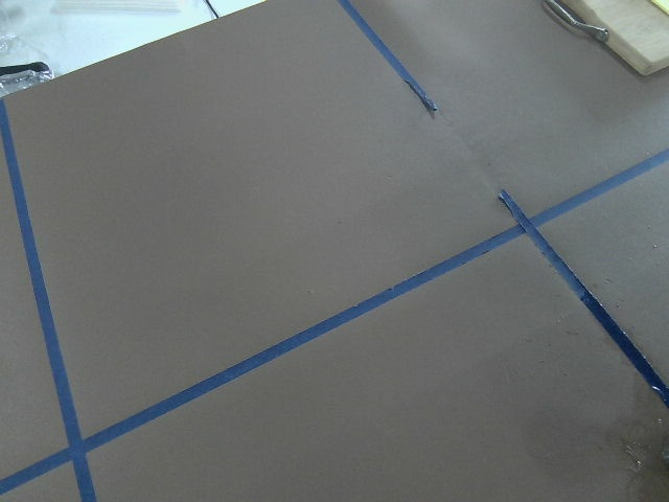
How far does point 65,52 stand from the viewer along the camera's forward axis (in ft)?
2.29

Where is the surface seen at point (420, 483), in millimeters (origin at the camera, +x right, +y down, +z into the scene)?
(60, 161, 339)

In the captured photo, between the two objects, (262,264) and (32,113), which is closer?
(262,264)

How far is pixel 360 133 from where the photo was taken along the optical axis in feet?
1.59

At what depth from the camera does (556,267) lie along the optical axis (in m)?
0.41

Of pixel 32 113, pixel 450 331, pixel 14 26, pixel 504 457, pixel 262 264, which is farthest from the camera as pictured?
pixel 14 26

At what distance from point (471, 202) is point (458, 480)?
23.2 cm

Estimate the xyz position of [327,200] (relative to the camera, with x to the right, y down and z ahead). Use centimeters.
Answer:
(-0.7, -5.0, 45.0)

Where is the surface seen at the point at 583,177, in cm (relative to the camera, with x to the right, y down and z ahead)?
(22.9, -7.0, 44.7)

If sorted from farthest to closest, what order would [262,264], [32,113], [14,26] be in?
[14,26] → [32,113] → [262,264]

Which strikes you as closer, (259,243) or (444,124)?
(259,243)

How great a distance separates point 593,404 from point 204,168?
0.39m

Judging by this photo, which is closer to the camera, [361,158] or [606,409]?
[606,409]

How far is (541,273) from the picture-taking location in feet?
1.33

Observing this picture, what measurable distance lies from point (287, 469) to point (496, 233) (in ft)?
0.84

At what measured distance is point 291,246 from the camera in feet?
1.41

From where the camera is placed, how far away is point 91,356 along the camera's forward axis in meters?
0.39

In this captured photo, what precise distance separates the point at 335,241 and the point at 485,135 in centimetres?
18.6

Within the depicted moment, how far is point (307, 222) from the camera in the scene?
0.44 metres

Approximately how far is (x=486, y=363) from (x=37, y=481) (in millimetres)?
344

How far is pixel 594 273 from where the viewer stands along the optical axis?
404 millimetres

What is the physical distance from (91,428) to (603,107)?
544 mm

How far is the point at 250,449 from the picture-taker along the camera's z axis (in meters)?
0.35
